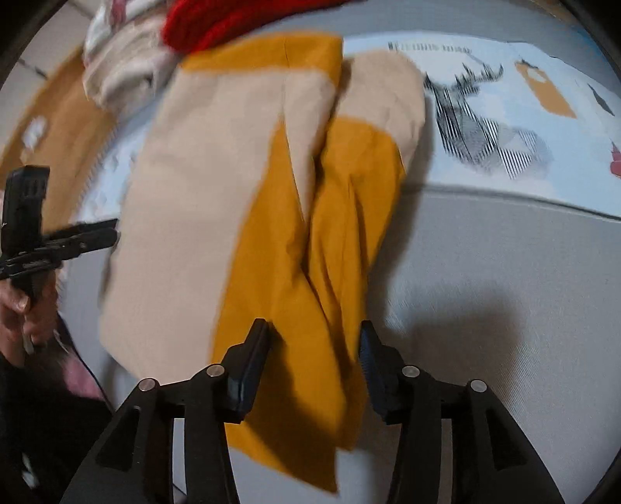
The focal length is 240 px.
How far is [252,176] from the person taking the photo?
0.577ft

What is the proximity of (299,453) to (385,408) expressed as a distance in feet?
0.27

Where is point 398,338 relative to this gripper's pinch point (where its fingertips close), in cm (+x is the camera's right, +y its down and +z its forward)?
(5.7, 1.3, 2.1)

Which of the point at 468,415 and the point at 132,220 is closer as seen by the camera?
the point at 468,415

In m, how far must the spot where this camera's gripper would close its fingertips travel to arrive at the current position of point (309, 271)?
0.03

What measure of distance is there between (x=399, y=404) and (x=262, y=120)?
0.21 metres

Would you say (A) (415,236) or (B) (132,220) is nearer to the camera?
(A) (415,236)

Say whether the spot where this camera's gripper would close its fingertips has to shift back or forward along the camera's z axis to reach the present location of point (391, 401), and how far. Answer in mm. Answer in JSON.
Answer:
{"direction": "back", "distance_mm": 63}

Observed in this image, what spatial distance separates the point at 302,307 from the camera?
0.13m

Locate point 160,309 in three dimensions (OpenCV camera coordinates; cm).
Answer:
(-14.1, 4.2, 18.9)

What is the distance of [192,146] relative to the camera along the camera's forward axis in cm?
20.0

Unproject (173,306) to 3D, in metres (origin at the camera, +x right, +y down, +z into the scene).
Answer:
(-0.122, 0.037, 0.185)

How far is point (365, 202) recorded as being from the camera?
0.13 meters

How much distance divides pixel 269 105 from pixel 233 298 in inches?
6.39

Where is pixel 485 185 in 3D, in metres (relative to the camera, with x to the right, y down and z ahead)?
(0.136, -0.062, 0.147)

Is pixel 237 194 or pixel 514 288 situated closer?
pixel 514 288

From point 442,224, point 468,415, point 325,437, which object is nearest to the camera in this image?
point 468,415

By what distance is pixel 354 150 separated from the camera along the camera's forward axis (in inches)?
5.22

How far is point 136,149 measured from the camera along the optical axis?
0.47 metres

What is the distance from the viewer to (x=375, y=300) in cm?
16.3

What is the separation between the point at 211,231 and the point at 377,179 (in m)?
0.13

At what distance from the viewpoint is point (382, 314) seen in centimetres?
15.8

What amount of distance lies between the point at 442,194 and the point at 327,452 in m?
0.19

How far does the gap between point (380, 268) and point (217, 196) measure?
0.14m

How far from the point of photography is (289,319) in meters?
0.13

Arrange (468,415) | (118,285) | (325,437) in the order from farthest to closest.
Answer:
1. (118,285)
2. (325,437)
3. (468,415)

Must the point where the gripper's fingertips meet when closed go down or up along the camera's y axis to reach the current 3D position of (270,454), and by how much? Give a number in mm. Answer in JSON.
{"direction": "down", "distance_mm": 74}
